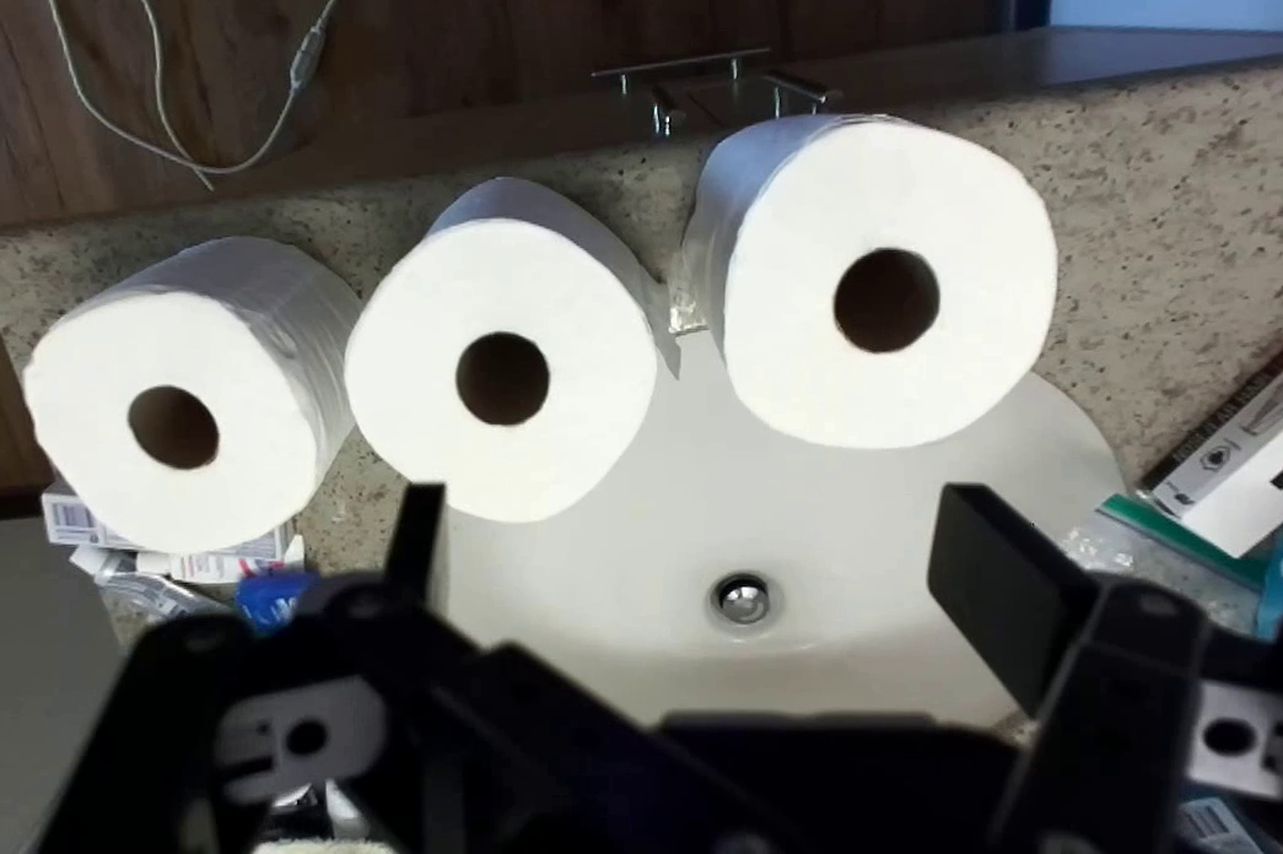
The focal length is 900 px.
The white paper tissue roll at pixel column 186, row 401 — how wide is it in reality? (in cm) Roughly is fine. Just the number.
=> 17
